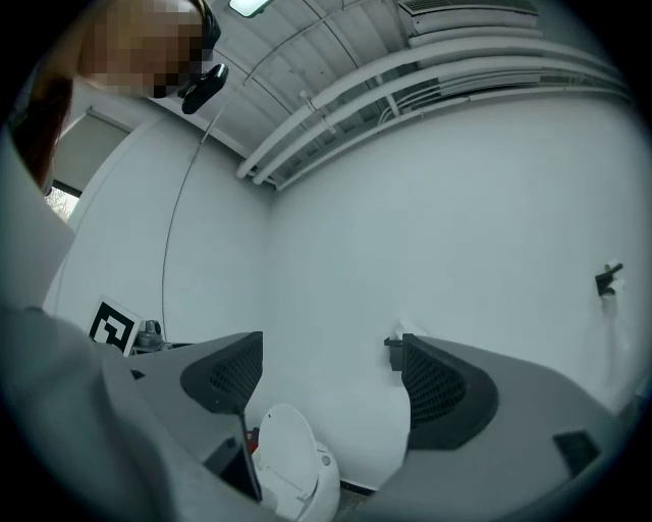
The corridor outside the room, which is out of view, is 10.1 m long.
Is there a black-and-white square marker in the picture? Yes, a black-and-white square marker is visible on the left side.
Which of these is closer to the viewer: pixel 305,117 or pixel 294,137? pixel 305,117
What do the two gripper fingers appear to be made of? The gripper fingers appear to be made of plastic.
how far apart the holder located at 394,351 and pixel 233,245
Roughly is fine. 1311 mm
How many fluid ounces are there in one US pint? There are 16 US fluid ounces in one US pint.
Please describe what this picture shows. A wide-angle view shows a gripper with two grey and black fingers in a white-walled room with a toilet below, pipes overhead and a person at the upper left whose face is pixelated.
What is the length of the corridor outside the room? The corridor is 10.1 m long.
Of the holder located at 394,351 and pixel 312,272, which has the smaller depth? the holder located at 394,351
